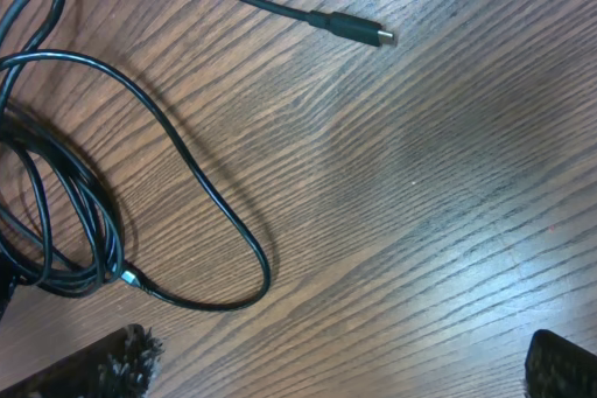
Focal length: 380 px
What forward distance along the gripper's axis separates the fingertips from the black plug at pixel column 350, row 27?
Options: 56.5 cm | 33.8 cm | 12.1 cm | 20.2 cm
12.1 cm
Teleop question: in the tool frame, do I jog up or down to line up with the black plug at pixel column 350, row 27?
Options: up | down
up
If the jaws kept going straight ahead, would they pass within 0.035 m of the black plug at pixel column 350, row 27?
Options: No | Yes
No
